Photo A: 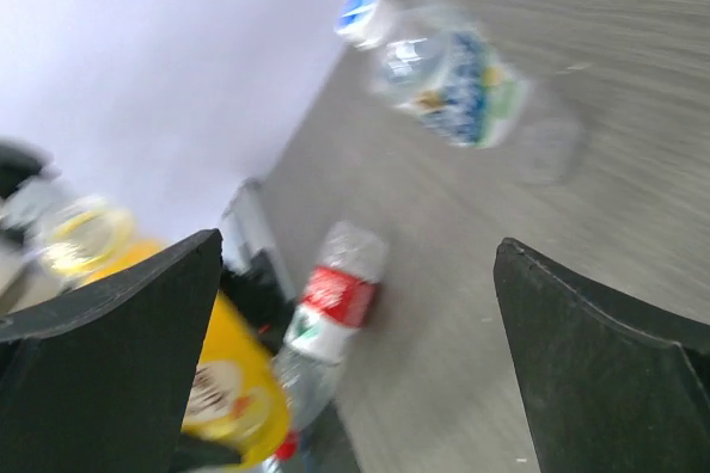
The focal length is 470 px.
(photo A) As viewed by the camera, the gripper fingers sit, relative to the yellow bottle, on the right.
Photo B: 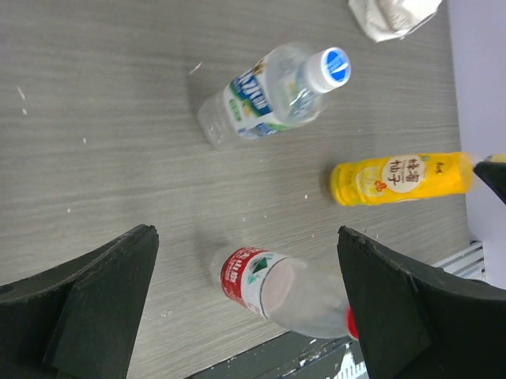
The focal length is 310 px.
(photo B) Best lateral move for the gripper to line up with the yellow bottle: right.
